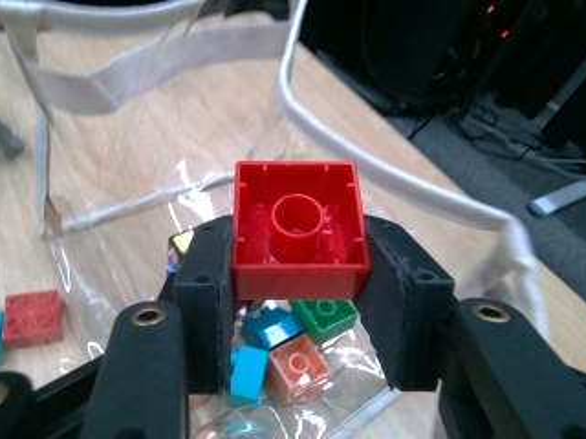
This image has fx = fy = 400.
The camera depth at point (191, 211) is 1.2 ft.
Along the camera's viewing axis, point (564, 103) is 5.8 ft out.
The z-distance from the camera to point (242, 37) is 0.9 ft.
From where the picture was taken, point (497, 66) is about 4.6 ft away.
The distance of point (455, 83) from point (466, 191) is about 1.7 ft.
From the lens, point (455, 83) is about 5.7 ft away.
Along the camera's viewing axis, point (438, 37) is 4.8 ft out.
